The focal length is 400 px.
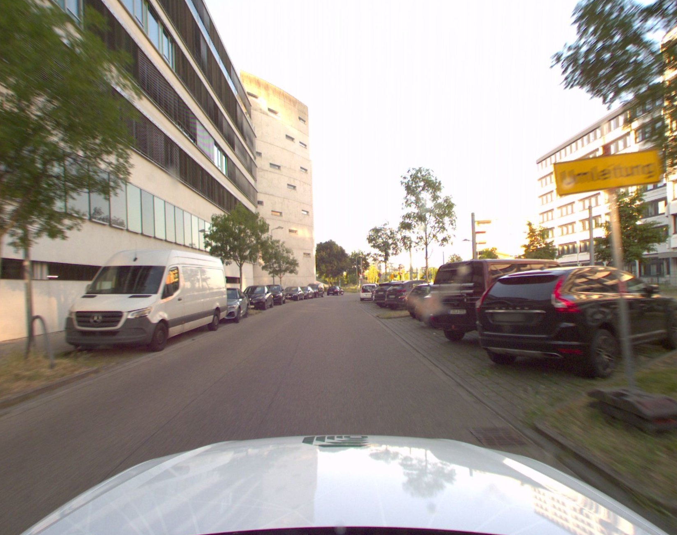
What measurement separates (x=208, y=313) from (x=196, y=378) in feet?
21.8

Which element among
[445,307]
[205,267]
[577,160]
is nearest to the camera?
[577,160]

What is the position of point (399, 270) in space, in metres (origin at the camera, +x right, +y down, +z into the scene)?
(10.32, 0.60, 69.37)

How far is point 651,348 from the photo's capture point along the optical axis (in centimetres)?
769

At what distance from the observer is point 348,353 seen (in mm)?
8841

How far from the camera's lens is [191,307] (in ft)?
37.0

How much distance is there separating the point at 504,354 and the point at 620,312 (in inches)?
75.9

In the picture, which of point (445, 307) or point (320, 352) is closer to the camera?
point (320, 352)

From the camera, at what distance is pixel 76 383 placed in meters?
6.13

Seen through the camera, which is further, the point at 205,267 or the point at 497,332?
the point at 205,267

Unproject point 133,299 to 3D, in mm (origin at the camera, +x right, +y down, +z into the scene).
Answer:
(-4643, 705, 8873)

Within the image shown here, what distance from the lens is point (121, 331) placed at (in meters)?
8.47

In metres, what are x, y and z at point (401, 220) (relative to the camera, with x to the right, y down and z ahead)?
(3.15, -2.35, 20.65)

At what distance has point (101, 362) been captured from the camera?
7807mm

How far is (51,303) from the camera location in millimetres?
12786

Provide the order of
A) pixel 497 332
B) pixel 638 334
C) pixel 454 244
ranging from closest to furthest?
pixel 497 332
pixel 638 334
pixel 454 244

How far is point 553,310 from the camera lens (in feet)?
19.0

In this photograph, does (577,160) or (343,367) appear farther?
(343,367)

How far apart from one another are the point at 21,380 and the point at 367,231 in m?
30.8

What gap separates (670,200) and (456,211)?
32359mm

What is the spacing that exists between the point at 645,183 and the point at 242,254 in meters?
19.4

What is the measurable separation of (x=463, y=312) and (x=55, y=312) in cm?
1289

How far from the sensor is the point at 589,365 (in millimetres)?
5827
